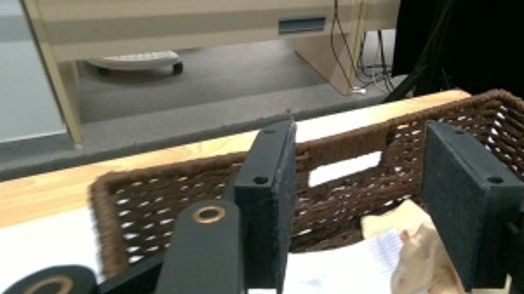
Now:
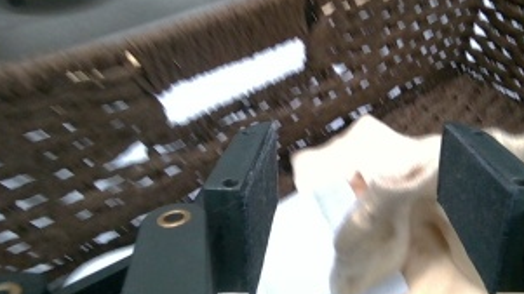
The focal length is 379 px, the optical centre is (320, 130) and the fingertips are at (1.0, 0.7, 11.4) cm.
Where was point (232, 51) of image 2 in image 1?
[348, 153]
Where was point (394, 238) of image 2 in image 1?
[429, 259]
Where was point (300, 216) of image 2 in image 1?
[366, 253]
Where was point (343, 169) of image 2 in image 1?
[395, 229]
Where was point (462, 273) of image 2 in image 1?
out of view
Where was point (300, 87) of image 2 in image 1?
[375, 177]
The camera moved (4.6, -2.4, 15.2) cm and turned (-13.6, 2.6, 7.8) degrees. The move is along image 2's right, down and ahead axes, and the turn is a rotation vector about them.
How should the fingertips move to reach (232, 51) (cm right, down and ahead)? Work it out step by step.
In image 1: (348, 153)
Lens distortion: small
Without the rotation = (348, 153) rotated by (13.6, -2.6, -7.8) degrees = (328, 60)
Shift in x = 328 − 232 = 96 px
Pixels from centre = 328 − 320 = 8 px
Depth = (focal length × move right − pixels from centre × move ahead) ÷ shift = (379 × 4.6 − 8 × 15.2) ÷ 96 = (1743.4 − 121.6) ÷ 96 = 1621.8 ÷ 96 = 16.9 cm
Right of the camera = (x − centre x) × depth ÷ focal length = (232 − 320) × 16.9 ÷ 379 = -3.9 cm
Down from the camera = (y − centre y) × depth ÷ focal length = (51 − 130) × 16.9 ÷ 379 = -3.5 cm
From the fingertips = (right, down, depth) − fingertips = (-3.9, -3.5, 16.9) − (1.0, 0.7, 11.4) = (-4.9, -4.2, 5.5) cm
Is that point where the fingertips would close? no
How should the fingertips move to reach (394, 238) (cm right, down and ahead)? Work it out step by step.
In image 1: (429, 259)
Lens distortion: small
Without the rotation = (429, 259) rotated by (13.6, -2.6, -7.8) degrees = (416, 150)
Shift in y = 150 − 238 = -88 px
Pixels from centre = 150 − 130 = 20 px
Depth = (focal length × move down − pixels from centre × move ahead) ÷ shift = (379 × (-2.4) − 20 × 15.2) ÷ (-88) = (-909.6 − 304) ÷ (-88) = -1213.6 ÷ (-88) = 13.8 cm
Right of the camera = (x − centre x) × depth ÷ focal length = (394 − 320) × 13.8 ÷ 379 = 2.7 cm
Down from the camera = (y − centre y) × depth ÷ focal length = (238 − 130) × 13.8 ÷ 379 = 3.9 cm
From the fingertips = (right, down, depth) − fingertips = (2.7, 3.9, 13.8) − (1.0, 0.7, 11.4) = (1.7, 3.2, 2.4) cm
Is that point where the fingertips would close? no
